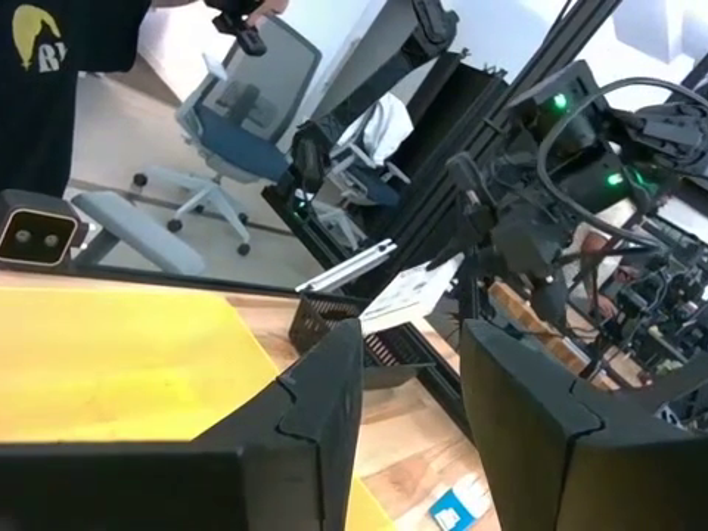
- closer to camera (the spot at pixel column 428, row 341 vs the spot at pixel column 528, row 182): The spot at pixel column 528, row 182.
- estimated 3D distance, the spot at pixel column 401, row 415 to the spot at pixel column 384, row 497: 13.3 cm.
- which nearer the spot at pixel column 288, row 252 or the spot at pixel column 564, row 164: The spot at pixel column 564, row 164.
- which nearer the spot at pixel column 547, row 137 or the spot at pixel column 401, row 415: The spot at pixel column 547, row 137.
